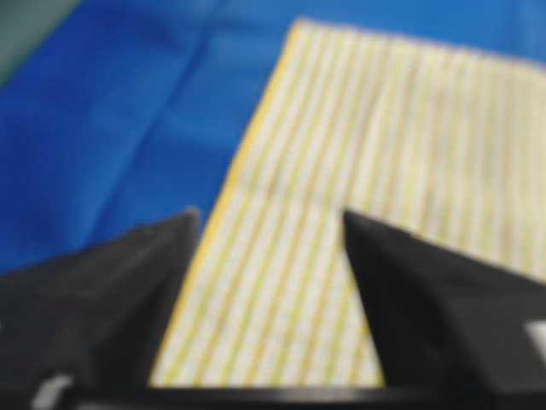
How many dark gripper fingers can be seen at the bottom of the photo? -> Two fingers
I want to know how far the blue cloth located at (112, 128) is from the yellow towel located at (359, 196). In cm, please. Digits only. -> 18.7
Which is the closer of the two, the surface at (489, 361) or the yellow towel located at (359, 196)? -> surface at (489, 361)
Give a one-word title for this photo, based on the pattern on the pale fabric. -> Stripes
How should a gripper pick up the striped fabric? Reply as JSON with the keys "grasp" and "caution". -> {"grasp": "pinch an edge or a raised fold of the fabric and lift slowly", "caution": "avoid also catching the blue material beneath it"}
